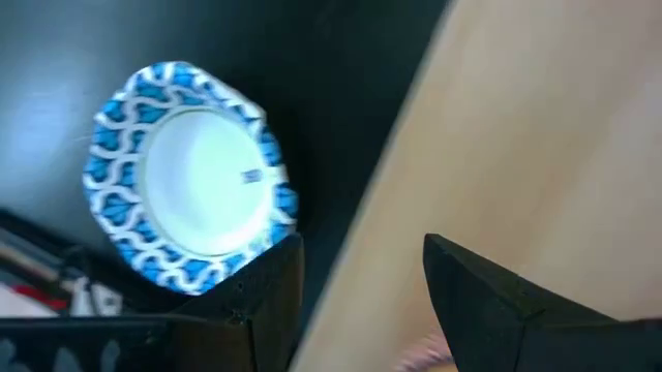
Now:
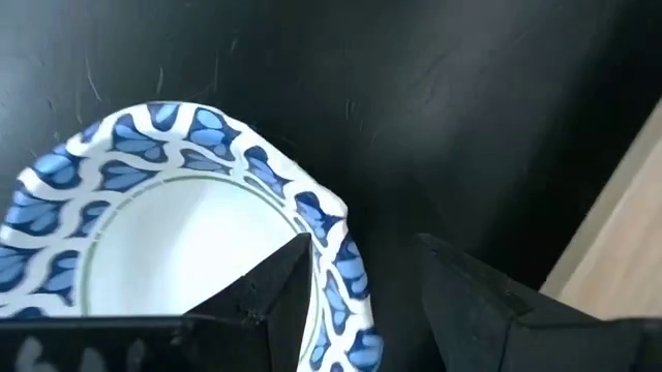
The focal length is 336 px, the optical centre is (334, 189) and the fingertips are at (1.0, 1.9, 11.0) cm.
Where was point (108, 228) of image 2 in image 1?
[149, 148]
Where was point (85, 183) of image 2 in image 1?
[128, 118]
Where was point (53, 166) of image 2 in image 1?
[110, 108]
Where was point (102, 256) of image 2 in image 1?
[150, 166]
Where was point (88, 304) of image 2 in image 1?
[147, 194]
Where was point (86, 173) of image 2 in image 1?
[128, 111]
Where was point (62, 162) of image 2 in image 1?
[114, 105]
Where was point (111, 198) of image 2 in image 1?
[146, 128]
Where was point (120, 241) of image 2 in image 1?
[159, 156]
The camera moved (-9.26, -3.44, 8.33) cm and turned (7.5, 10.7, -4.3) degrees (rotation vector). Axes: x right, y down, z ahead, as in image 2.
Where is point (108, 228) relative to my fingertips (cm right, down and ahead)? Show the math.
Same point in image 1: (149, 148)
Lens distortion: small
Without the rotation = (149, 148) rotated by (-7.5, -10.7, 4.3) degrees = (62, 172)
Disparity in y = 172 - 228 = -56 px
Pixels from centre = 172 - 189 = -17 px
Depth = (focal length * move down - pixels from centre * move ahead) / disparity = (336 * (-3.44) - (-17) * 8.33) / (-56) = (-1155.84 - (-141.61)) / (-56) = -1014.23 / (-56) = 18.1 cm
Right of the camera ~ -12.3 cm
Down from the camera ~ 2.2 cm
From the fingertips = (right, down, depth) - fingertips = (-12.3, 2.2, 18.1) - (1.0, 1.9, 11.0) = (-13.3, 0.3, 7.1) cm
Between the fingers? no
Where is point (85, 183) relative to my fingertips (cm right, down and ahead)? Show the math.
Same point in image 1: (128, 118)
Lens distortion: small
Without the rotation = (128, 118) rotated by (-7.5, -10.7, 4.3) degrees = (41, 137)
Disparity in y = 137 - 183 = -46 px
Pixels from centre = 137 - 189 = -52 px
Depth = (focal length * move down - pixels from centre * move ahead) / disparity = (336 * (-3.44) - (-52) * 8.33) / (-46) = (-1155.84 - (-433.16)) / (-46) = -722.68 / (-46) = 15.7 cm
Right of the camera ~ -11.8 cm
Down from the camera ~ -0.3 cm
From the fingertips = (right, down, depth) - fingertips = (-11.8, -0.3, 15.7) - (1.0, 1.9, 11.0) = (-12.8, -2.2, 4.7) cm
Between the fingers? no
